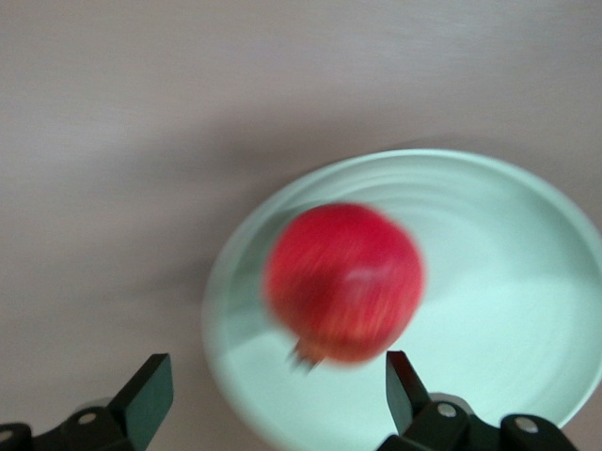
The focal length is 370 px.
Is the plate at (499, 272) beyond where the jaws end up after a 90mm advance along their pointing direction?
No.
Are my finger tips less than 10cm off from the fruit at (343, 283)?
Yes.
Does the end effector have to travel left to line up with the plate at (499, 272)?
No.
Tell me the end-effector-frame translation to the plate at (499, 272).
124mm to the right, 28mm up, 47mm forward.
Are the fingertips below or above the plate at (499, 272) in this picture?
Below.
